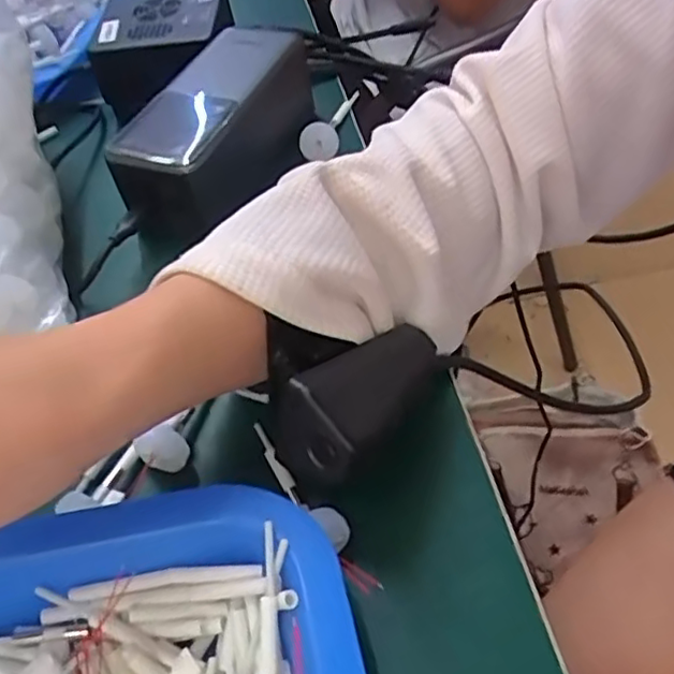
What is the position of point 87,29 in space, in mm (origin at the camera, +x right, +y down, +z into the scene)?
(-179, -220, 482)

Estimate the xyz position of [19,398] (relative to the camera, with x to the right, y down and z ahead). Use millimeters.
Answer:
(-79, 15, 168)

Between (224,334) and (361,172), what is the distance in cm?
9.7

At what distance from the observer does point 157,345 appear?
0.194 metres

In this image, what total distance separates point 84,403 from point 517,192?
0.625 ft

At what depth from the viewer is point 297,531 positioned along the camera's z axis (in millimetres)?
212

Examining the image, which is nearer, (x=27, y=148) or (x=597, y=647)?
(x=27, y=148)

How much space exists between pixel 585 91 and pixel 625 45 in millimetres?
20

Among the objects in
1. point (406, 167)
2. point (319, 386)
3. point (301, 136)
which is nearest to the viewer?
point (319, 386)

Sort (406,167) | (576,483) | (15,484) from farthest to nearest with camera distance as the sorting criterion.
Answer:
1. (576,483)
2. (406,167)
3. (15,484)

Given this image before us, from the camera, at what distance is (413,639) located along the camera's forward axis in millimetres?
223

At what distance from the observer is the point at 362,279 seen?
9.12 inches

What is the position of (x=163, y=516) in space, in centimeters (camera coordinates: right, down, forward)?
(-5.6, 5.8, 21.5)

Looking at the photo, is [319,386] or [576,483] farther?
[576,483]

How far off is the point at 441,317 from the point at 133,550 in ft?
0.459

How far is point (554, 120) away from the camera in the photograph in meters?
0.269

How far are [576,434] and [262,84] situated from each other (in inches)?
24.52

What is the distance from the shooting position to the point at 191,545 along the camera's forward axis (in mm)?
217

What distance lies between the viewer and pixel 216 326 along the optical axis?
206mm

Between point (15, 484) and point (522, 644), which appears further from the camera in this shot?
point (522, 644)

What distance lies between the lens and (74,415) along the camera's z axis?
0.176 m

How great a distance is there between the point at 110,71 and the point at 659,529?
1.429ft

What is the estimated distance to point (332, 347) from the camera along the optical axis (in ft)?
0.755
